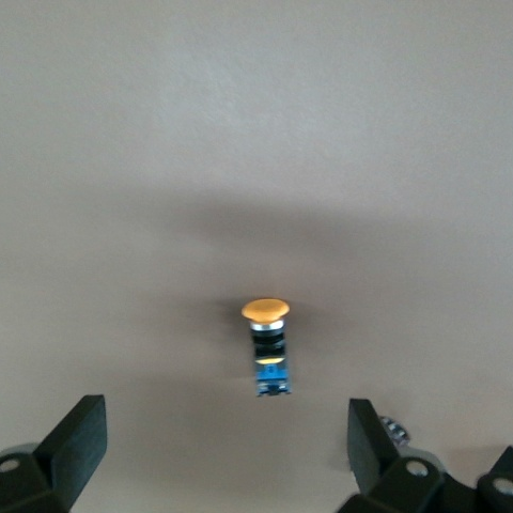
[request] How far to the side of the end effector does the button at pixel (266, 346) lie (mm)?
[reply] 20 mm to the right.
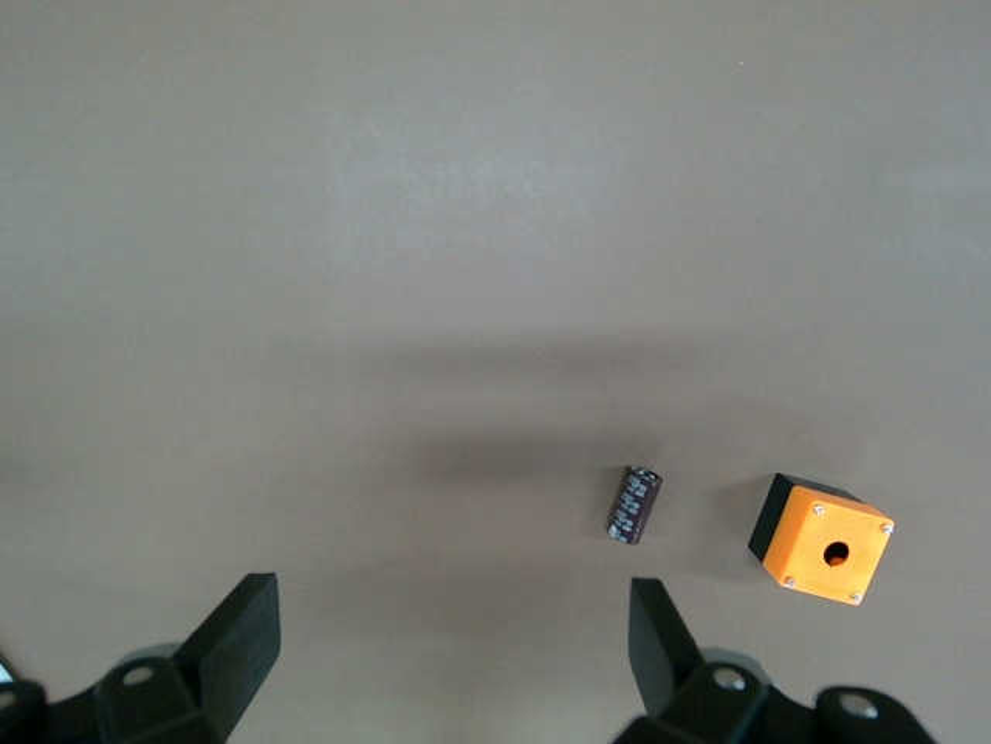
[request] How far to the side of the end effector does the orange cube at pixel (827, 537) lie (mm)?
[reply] 276 mm to the right.
